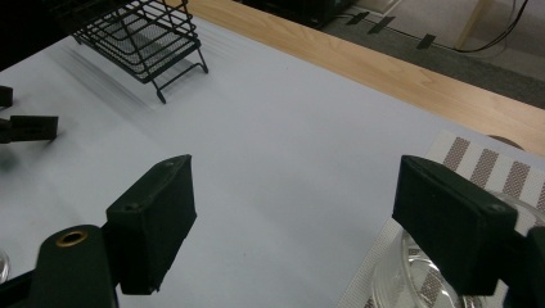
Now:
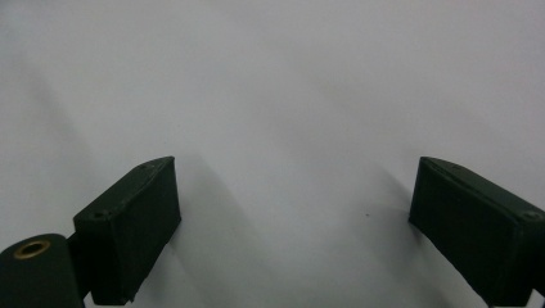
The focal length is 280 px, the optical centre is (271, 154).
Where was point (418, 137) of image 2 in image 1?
[274, 208]
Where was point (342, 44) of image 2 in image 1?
[236, 158]
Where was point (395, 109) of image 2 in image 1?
[262, 193]
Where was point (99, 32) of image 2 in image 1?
[101, 176]
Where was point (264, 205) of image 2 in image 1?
[196, 260]
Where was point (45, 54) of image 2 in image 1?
[73, 195]
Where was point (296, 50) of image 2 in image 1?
[211, 167]
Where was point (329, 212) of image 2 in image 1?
[228, 257]
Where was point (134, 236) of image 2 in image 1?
on the gripper
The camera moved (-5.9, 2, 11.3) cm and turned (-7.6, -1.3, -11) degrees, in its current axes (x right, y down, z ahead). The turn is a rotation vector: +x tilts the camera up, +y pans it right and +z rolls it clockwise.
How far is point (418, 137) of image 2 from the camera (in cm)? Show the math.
Same point in image 1: (274, 208)
Lens distortion: small
With the camera's turn undone = (274, 208) rotated by (7.6, 1.3, 11) degrees = (274, 171)
Shift in x = 274 - 418 = -144 px
Pixels from centre = 274 - 271 = 3 px
Depth = (focal length · move right - pixels from centre · move ahead) / shift = (280 · (-5.9) - 3 · 11.3) / (-144) = (-1652 - 33.9) / (-144) = -1685.9 / (-144) = 11.7 cm
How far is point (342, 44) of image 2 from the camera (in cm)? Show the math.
Same point in image 1: (236, 158)
Lens distortion: small
With the camera's turn undone = (236, 158) rotated by (7.6, 1.3, 11) degrees = (246, 115)
Shift in x = 246 - 342 = -96 px
Pixels from centre = 246 - 271 = -25 px
Depth = (focal length · move right - pixels from centre · move ahead) / shift = (280 · (-5.9) - (-25) · 11.3) / (-96) = (-1652 - (-282.5)) / (-96) = -1369.5 / (-96) = 14.3 cm
